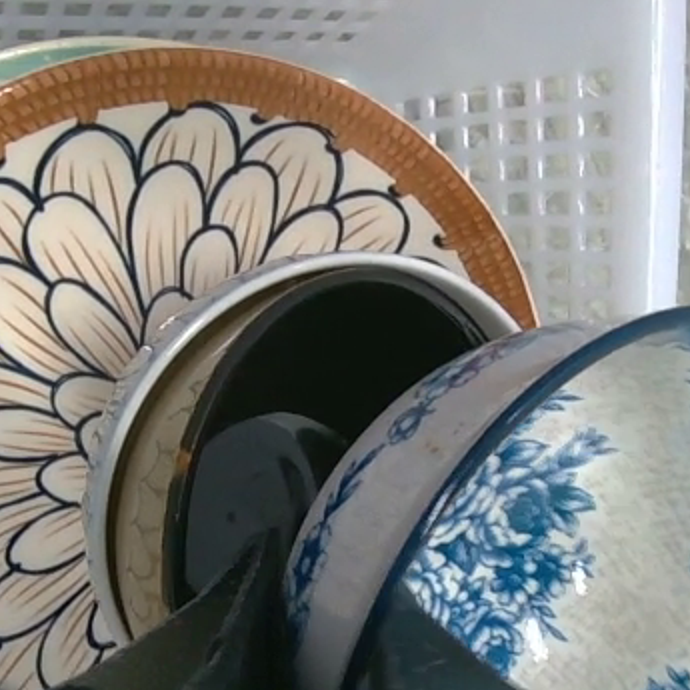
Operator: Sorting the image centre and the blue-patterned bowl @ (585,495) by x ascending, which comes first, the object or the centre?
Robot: the centre
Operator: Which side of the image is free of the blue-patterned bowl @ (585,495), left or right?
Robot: left
